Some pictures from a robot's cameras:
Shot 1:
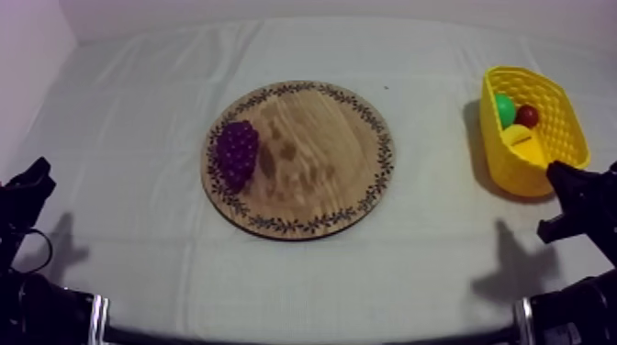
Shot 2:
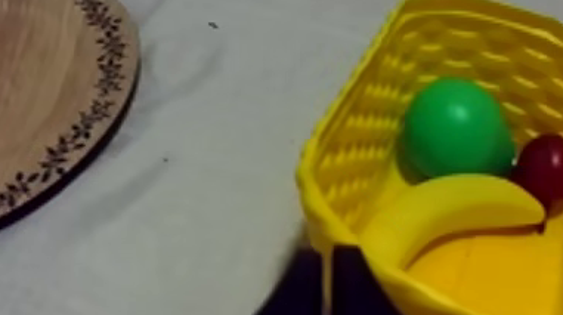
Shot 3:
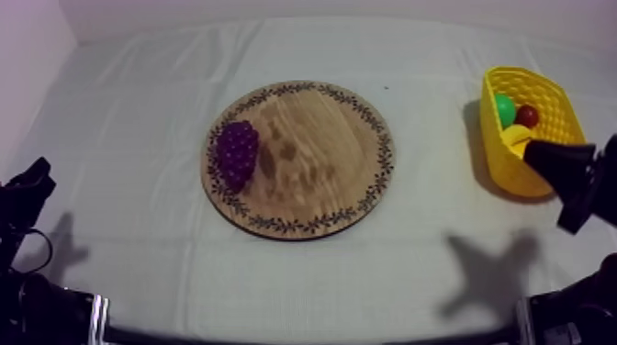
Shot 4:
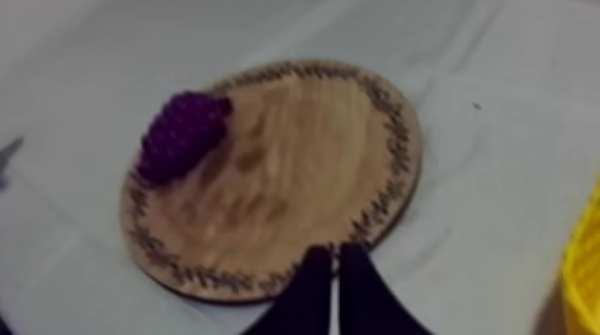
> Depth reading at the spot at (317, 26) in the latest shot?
0.643 meters
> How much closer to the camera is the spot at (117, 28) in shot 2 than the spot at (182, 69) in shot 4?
0.221 meters
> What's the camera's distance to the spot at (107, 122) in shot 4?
0.619 meters
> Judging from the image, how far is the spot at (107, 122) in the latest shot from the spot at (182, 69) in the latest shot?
0.126 meters
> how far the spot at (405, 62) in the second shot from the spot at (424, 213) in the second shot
0.098 meters
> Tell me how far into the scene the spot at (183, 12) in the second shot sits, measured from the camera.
0.474 meters
